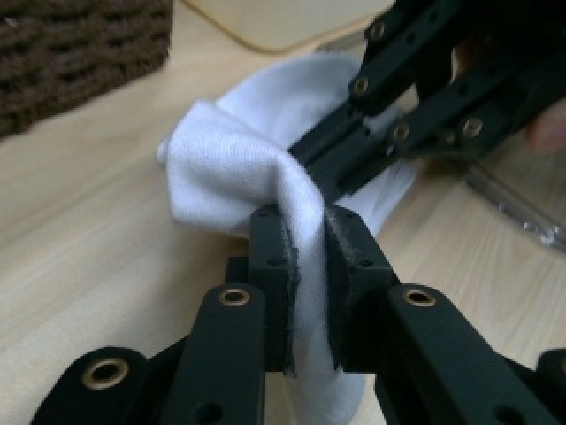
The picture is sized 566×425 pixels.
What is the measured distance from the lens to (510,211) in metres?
0.21

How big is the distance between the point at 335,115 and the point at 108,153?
0.316 ft

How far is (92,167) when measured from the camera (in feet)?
0.51

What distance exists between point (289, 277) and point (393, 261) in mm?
106

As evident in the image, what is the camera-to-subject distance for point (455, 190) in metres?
0.21

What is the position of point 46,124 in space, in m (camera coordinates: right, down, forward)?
(-0.101, -0.037, 0.159)

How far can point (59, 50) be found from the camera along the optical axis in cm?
14.6

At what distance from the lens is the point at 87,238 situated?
0.14 metres

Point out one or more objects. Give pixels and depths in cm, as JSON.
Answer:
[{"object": "cloth", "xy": [230, 167], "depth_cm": 9.5}]

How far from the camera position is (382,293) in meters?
0.07

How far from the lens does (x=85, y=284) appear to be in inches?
4.96

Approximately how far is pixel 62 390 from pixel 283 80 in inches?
5.65

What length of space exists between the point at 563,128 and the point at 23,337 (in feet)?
0.58

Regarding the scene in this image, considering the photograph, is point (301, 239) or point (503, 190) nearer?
point (301, 239)

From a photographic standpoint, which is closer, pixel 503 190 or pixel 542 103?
pixel 542 103

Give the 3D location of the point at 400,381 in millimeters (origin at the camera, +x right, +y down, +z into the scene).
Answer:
(20, 29, 67)

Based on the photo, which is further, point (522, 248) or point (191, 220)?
point (522, 248)

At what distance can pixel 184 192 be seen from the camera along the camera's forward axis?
9.9 cm
